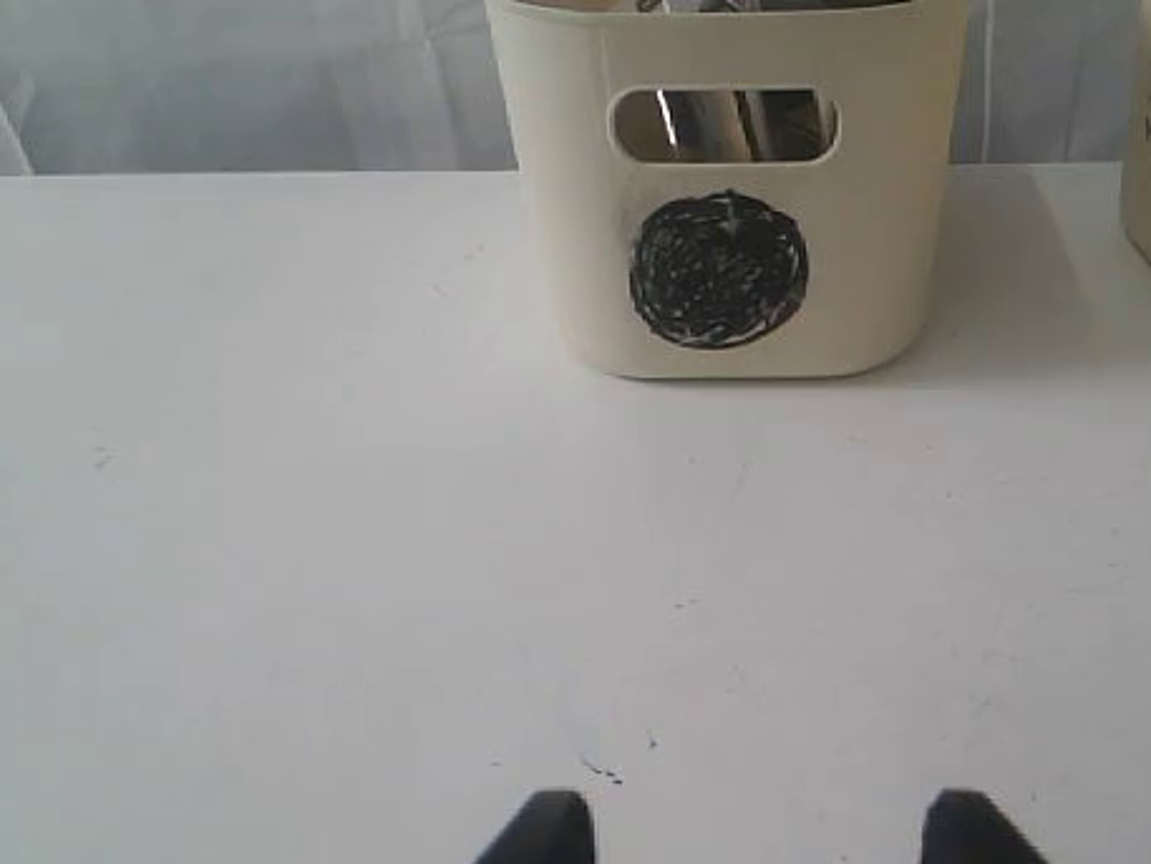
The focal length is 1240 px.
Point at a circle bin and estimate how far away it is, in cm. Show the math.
Position in the image: (691, 270)
Edge pixels: (525, 188), (943, 188)
Apparent size = 943 - 525 = 418 px
Physical size ≈ 15.6 cm
Depth = focal length × physical size / apparent size = 1240 × 15.6 / 418 = 46.3 cm
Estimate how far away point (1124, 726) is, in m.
0.34
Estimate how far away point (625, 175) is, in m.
0.44
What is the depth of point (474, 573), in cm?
40.6
